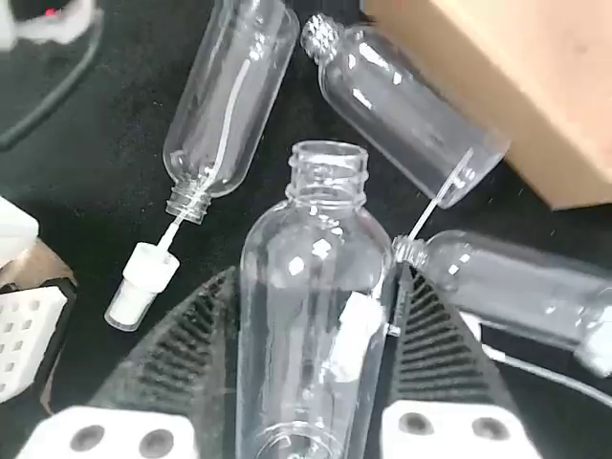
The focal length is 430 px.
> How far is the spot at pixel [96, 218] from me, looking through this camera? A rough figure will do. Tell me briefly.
About 236 millimeters.
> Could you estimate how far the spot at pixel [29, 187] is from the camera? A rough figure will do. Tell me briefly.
Its depth is about 237 millimeters.
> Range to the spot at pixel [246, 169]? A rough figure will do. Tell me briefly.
Approximately 226 millimeters.
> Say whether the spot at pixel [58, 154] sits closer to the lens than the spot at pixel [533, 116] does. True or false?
False
